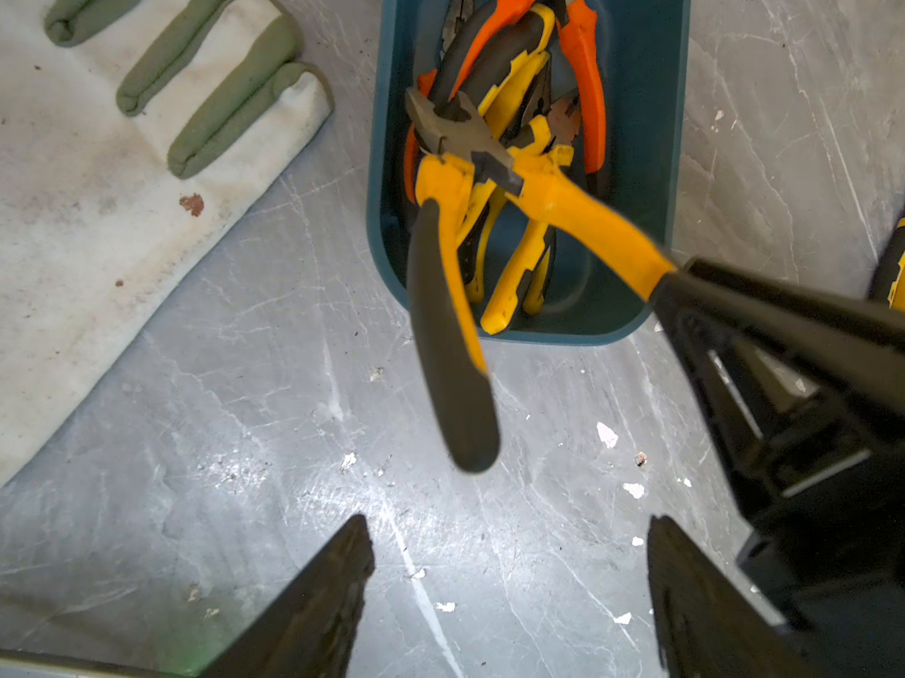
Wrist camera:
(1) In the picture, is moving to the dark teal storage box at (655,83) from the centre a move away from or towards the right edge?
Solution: towards
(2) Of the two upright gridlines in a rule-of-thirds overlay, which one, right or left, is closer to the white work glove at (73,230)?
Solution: left
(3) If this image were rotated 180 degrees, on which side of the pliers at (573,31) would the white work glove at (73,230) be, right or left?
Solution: right
